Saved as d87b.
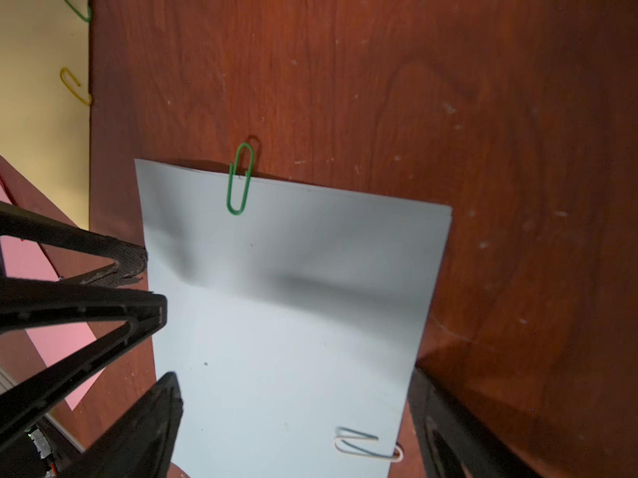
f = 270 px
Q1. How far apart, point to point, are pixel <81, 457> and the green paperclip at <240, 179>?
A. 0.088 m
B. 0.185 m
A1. A

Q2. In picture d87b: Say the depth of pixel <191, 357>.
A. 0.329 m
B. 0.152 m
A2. B

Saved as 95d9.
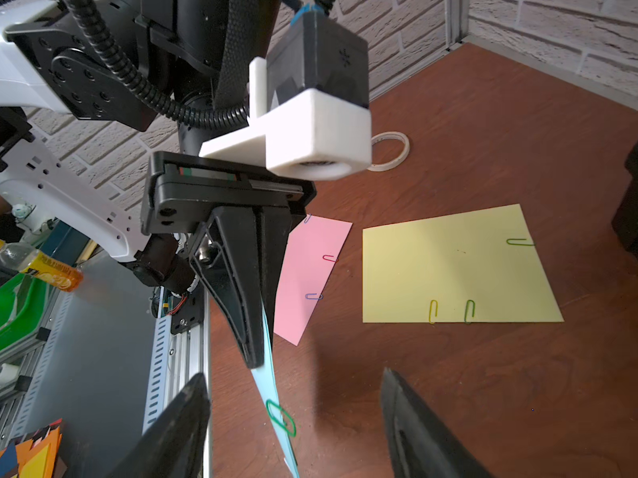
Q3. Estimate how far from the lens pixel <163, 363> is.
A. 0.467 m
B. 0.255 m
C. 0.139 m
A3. A

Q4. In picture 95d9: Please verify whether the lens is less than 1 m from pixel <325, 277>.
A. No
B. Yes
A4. B

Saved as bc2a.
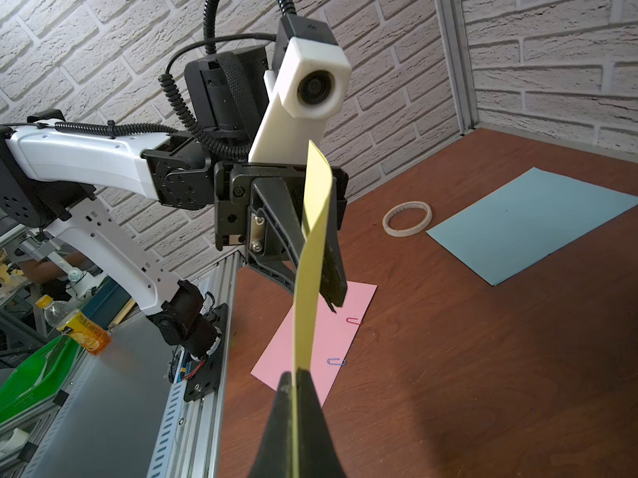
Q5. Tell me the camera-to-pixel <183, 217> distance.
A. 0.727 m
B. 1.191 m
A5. A

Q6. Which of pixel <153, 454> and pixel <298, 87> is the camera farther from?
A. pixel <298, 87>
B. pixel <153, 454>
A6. B

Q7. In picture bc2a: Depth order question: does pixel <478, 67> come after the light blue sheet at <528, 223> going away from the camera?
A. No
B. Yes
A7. B

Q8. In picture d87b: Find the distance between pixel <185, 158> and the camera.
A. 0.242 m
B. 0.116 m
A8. B

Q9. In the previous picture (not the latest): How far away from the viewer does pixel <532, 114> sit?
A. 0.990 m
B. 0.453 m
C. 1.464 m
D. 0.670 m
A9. B

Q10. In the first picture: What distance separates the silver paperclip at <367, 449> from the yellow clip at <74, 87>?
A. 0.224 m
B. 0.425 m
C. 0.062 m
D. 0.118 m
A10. A

